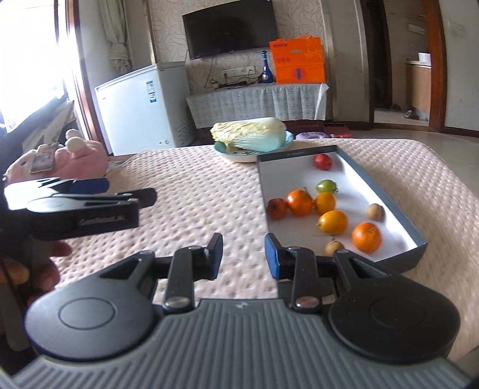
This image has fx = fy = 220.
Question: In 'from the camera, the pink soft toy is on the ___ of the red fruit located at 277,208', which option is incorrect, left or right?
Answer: right

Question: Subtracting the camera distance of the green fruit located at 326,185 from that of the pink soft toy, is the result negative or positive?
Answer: positive

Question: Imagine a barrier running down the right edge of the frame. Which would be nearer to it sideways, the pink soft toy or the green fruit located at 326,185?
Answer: the green fruit

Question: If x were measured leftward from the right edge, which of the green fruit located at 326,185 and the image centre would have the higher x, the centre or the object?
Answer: the centre

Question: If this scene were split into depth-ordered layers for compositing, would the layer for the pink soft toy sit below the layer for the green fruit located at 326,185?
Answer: yes

